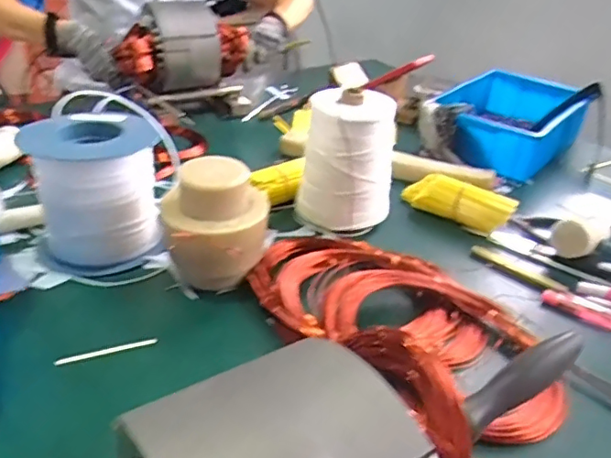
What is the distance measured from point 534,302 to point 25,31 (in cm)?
96.7

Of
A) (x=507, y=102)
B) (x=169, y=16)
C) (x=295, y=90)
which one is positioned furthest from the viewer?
(x=295, y=90)

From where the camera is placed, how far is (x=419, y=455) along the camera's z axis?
22.1 cm

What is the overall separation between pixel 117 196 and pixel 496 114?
825 millimetres

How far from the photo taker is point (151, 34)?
0.970 m

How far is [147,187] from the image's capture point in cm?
65.9

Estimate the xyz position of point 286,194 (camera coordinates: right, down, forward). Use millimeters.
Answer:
(-26, -47, 762)

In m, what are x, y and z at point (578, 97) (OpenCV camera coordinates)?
(0.496, -0.239, 1.020)

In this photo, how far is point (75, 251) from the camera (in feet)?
2.045

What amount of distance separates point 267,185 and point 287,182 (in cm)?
2.9

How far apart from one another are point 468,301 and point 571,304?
134 mm

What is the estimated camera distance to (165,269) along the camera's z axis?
633 millimetres

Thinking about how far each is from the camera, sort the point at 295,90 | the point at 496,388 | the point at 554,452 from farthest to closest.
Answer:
1. the point at 295,90
2. the point at 554,452
3. the point at 496,388

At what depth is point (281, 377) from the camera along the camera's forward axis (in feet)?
0.802

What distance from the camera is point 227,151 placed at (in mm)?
1066

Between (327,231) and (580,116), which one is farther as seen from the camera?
(580,116)

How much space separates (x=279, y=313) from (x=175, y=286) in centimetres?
24.7

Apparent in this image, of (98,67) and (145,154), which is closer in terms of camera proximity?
(145,154)

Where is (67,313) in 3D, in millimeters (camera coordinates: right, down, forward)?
(-238, 85, 556)

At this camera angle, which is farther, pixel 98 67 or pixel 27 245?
pixel 98 67

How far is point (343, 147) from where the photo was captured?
66.2 cm

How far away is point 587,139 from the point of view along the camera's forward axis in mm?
977

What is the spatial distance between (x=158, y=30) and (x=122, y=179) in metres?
0.464
